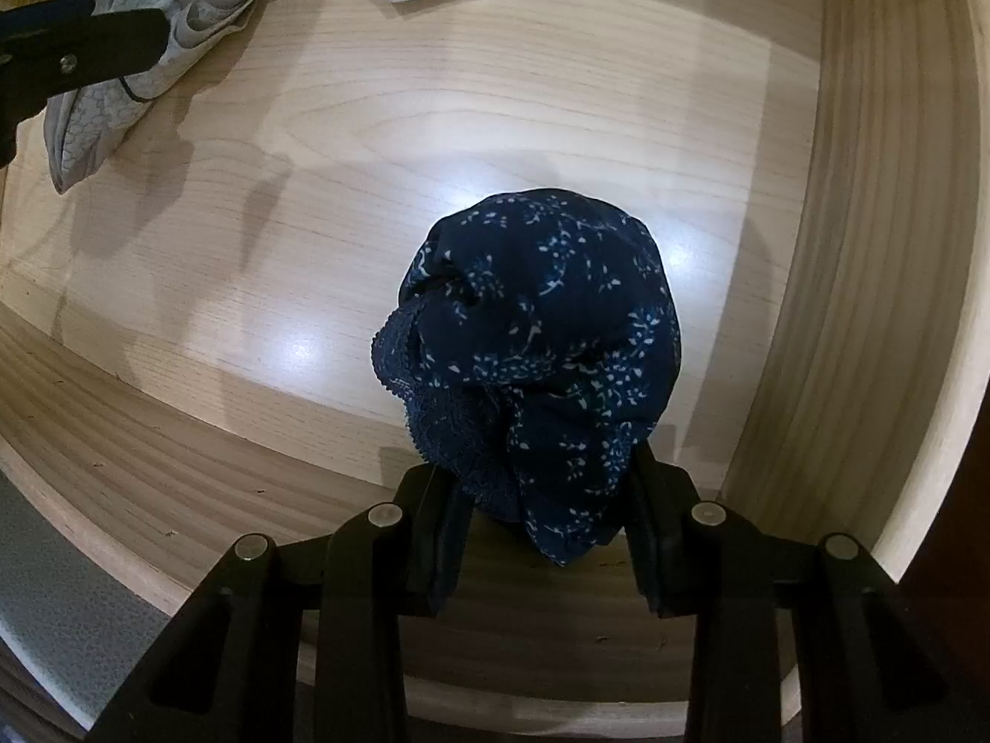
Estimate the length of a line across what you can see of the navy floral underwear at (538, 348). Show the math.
True span: about 6.2 cm
Edges: (465, 495), (611, 204)
Span in the image = sqrt((611 - 465)^2 + (495 - 204)^2) = 326 px
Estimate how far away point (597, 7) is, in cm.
10.5
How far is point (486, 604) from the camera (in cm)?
8.8
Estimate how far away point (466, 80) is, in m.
0.108
